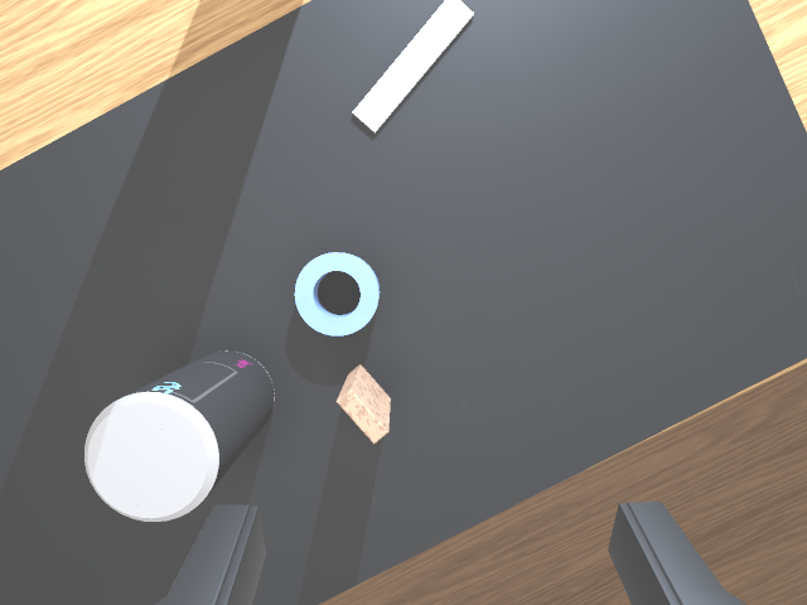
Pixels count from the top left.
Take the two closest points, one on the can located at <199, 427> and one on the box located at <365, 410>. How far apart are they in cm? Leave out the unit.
5.4
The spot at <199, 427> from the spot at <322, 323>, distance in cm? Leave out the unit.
11.8
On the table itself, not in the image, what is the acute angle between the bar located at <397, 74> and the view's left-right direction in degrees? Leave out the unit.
49
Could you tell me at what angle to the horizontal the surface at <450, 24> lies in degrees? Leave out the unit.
0
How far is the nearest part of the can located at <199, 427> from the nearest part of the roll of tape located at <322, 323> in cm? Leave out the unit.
4.7
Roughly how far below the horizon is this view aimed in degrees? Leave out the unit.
85
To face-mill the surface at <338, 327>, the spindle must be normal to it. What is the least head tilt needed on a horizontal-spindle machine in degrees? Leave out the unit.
90
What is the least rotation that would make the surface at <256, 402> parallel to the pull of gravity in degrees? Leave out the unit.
0
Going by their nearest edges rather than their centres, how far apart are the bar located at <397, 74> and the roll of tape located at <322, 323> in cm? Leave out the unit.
8.6
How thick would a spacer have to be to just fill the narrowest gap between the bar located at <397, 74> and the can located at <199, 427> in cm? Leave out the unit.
18.0
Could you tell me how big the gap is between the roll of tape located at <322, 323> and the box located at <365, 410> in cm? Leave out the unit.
2.5
